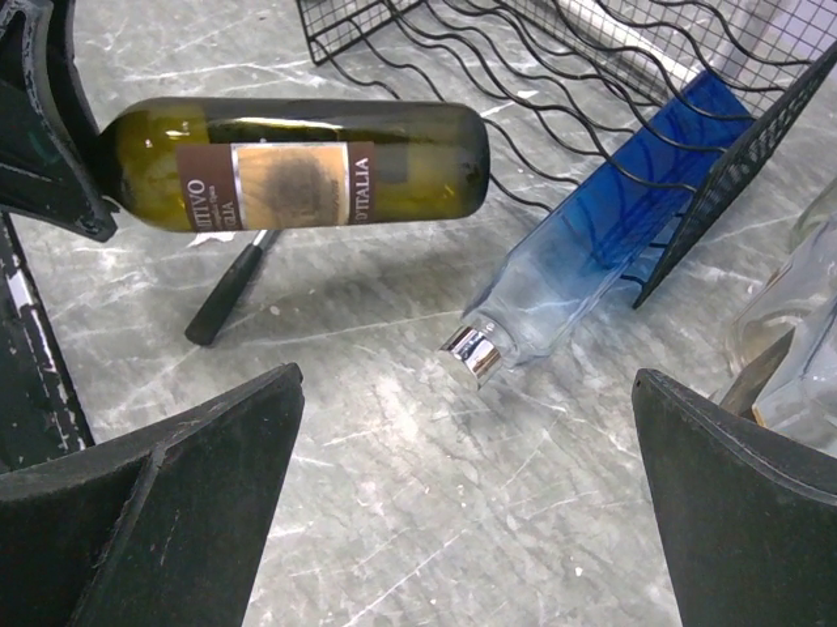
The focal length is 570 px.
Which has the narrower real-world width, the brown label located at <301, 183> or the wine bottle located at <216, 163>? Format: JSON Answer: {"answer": "brown label"}
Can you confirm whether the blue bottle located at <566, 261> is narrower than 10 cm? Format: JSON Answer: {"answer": true}
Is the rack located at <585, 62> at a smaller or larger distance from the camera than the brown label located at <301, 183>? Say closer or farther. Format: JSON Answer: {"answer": "farther"}
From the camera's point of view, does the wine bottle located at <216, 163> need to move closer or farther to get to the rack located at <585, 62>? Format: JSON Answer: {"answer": "farther"}
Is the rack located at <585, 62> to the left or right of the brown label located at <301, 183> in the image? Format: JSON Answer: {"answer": "right"}
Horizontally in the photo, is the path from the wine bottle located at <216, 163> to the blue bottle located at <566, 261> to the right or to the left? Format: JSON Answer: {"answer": "right"}
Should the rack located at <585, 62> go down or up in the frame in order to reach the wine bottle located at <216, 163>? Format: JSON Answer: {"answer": "down"}
